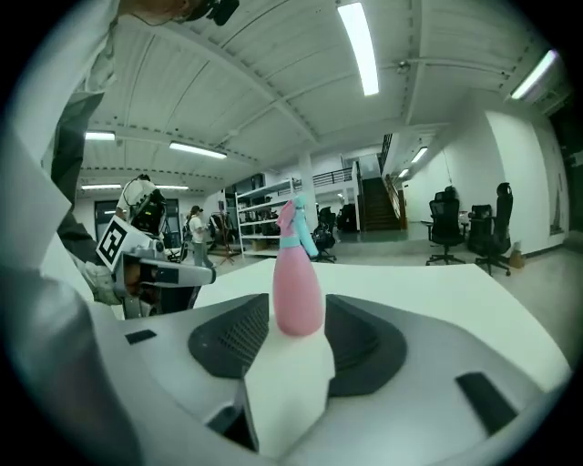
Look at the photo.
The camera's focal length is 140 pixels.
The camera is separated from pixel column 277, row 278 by 19 cm.
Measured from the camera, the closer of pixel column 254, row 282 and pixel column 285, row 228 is pixel column 285, row 228.
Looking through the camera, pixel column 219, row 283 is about 46 cm away.
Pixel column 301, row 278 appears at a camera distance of 19 cm.
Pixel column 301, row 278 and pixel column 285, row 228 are 7 cm apart.
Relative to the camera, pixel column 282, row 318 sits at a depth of 20 cm.
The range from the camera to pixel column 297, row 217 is 19 cm.
